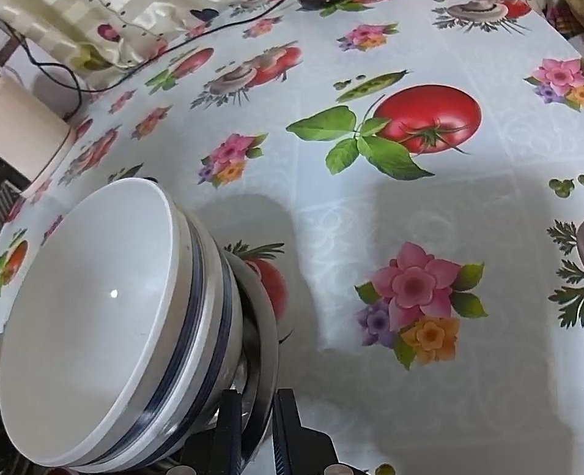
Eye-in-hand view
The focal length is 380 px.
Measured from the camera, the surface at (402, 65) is 25.3 cm away.
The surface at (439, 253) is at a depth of 16.3 cm.
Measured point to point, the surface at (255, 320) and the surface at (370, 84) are 19.9 cm apart.
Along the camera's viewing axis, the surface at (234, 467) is 7.3 cm out.
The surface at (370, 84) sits 25.3 cm from the camera.
